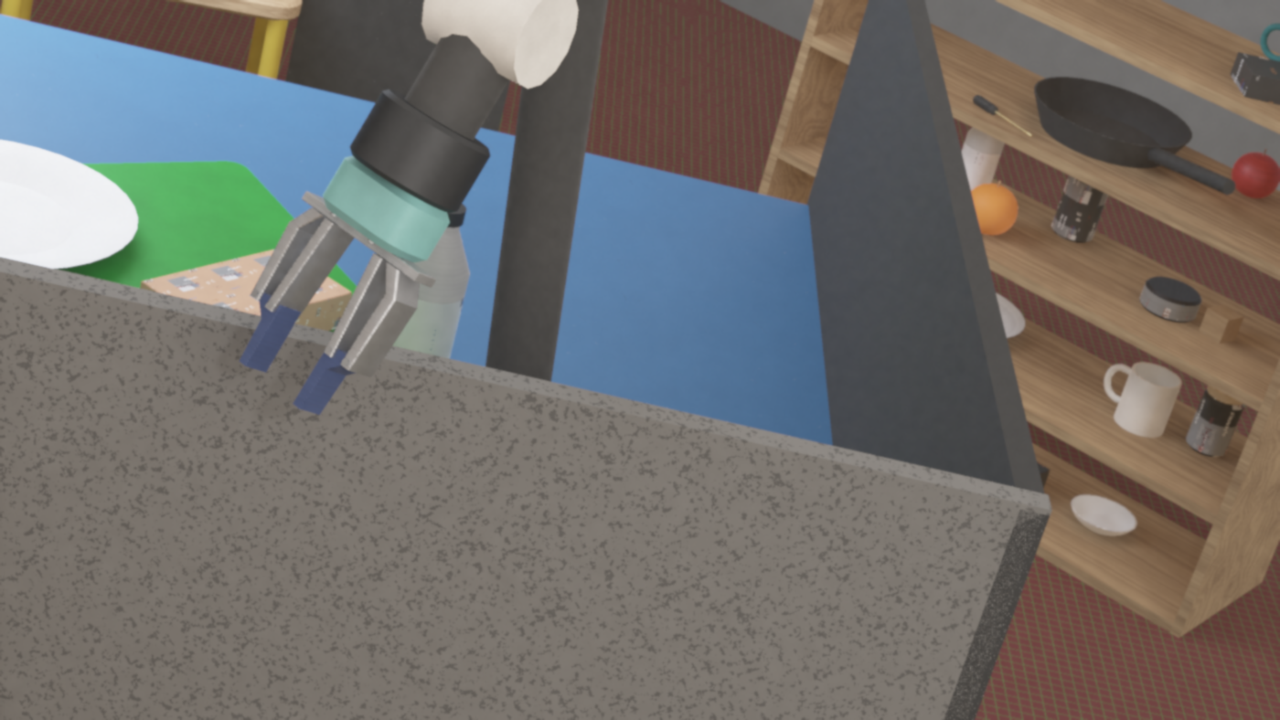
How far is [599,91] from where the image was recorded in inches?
202.60

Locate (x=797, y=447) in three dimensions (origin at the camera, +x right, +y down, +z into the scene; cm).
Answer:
(10.0, 5.6, 167.8)

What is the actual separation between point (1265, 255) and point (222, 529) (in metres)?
2.224

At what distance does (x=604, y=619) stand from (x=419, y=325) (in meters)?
0.558

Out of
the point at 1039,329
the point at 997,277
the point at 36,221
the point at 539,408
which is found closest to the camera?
the point at 539,408

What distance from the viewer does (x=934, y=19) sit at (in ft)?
18.018

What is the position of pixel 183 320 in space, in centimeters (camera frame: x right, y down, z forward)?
(-28.4, -2.5, 163.7)

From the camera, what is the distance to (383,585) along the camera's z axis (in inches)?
67.76

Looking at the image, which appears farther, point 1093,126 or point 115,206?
point 1093,126

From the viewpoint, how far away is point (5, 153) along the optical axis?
8.190 ft

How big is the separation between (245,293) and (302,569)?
2.119ft

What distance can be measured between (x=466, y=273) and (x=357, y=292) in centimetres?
68.6

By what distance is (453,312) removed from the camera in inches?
87.85

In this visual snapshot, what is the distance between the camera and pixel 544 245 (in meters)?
1.748

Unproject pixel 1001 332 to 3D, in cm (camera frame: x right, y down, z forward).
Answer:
(26.4, -2.0, 192.6)

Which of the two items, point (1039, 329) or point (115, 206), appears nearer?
point (115, 206)

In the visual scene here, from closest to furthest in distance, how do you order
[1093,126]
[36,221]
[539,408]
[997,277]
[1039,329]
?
[539,408], [36,221], [1093,126], [1039,329], [997,277]

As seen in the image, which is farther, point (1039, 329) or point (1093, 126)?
point (1039, 329)

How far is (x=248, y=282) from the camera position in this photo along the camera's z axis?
2339 millimetres

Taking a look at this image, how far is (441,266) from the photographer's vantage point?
2.207 m

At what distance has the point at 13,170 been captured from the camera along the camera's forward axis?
8.146 ft

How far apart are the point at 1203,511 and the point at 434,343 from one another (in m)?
1.795

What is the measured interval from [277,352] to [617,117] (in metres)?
3.494
